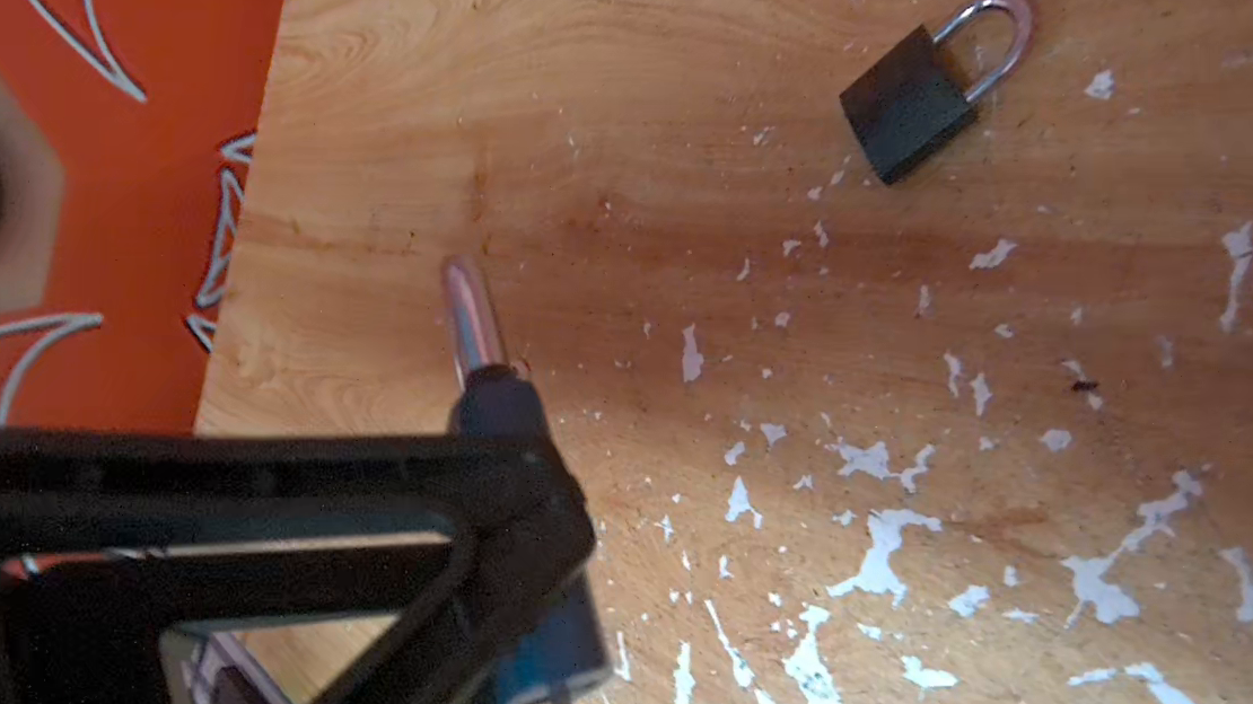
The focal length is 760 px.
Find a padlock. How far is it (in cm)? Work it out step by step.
Position in the image: (909, 106)
Edge pixels: (907, 36), (976, 114)
Apparent size = √((976 − 907)² + (114 − 36)²) = 104 px
True size ≈ 3.1 cm
Depth = focal length × true size / apparent size = 760 × 3.1 / 104 = 22.7 cm
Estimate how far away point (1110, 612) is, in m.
0.18
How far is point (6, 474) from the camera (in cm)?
7.1
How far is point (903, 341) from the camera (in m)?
0.22
